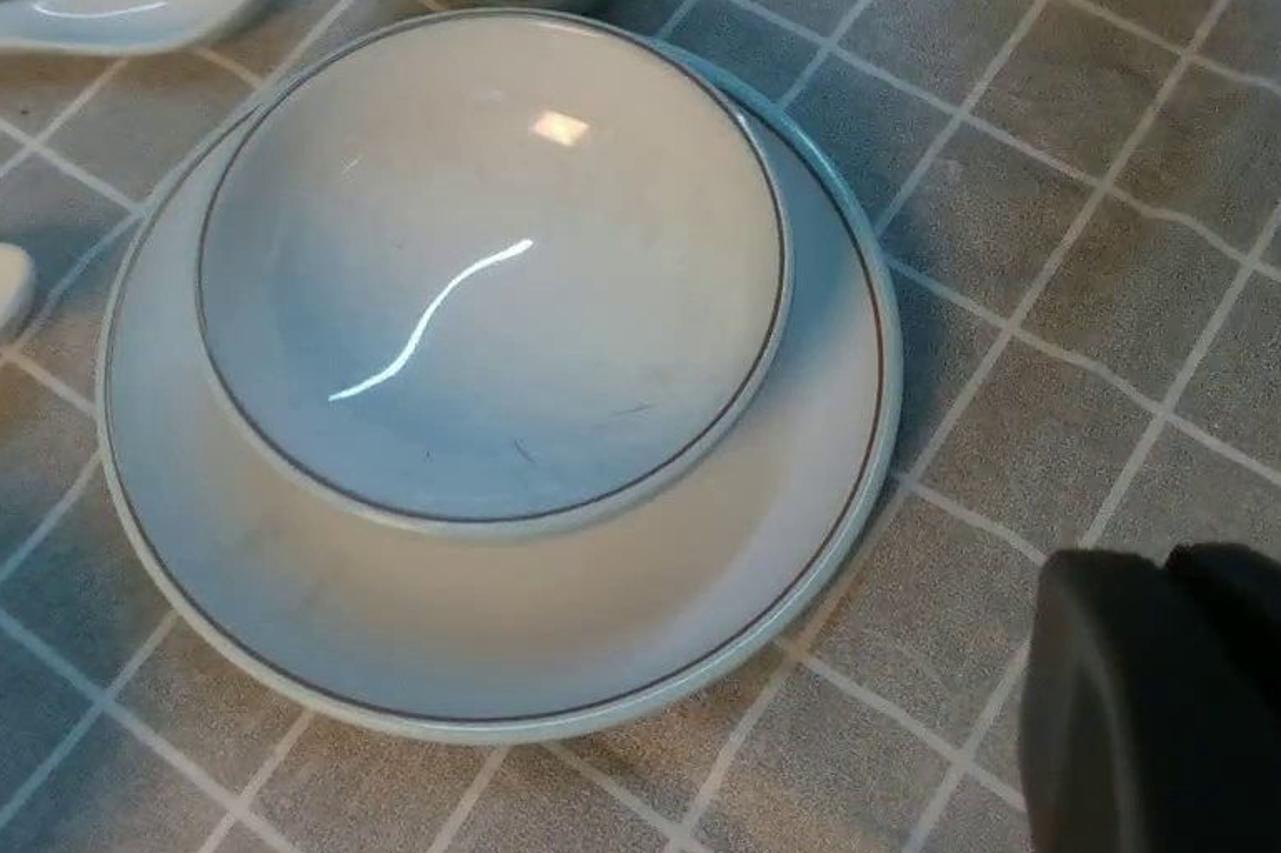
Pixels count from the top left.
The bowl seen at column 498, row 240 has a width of 0.125 m.
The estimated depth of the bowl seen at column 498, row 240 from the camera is 0.367 m.
